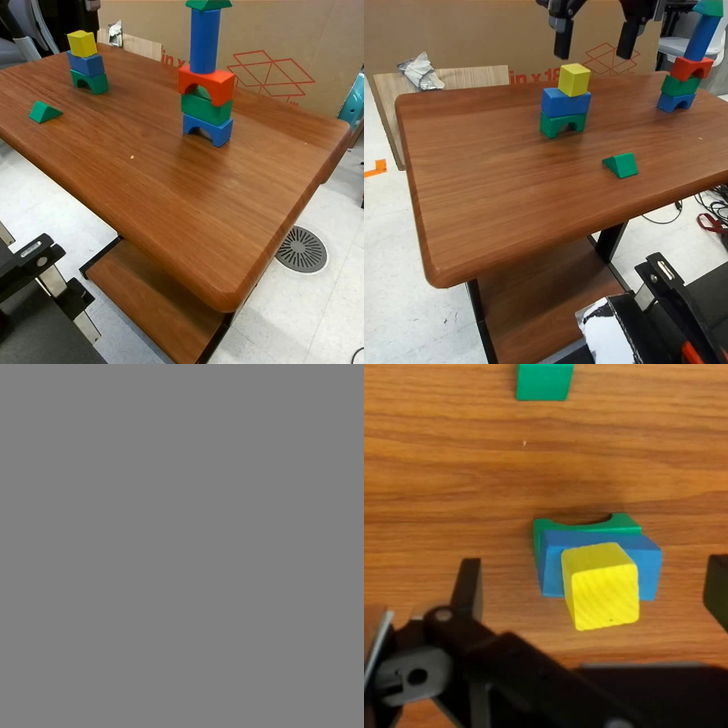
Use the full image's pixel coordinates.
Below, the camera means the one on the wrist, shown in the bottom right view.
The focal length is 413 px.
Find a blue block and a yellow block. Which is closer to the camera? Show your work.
Blue block: at (647, 562), depth ≈ 22.0 cm
Yellow block: at (604, 595), depth ≈ 19.3 cm
Comparison: 19.3 < 22.0
Closer: yellow block
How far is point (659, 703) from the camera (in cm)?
8.5
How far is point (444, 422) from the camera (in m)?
0.250
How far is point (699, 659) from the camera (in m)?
0.315
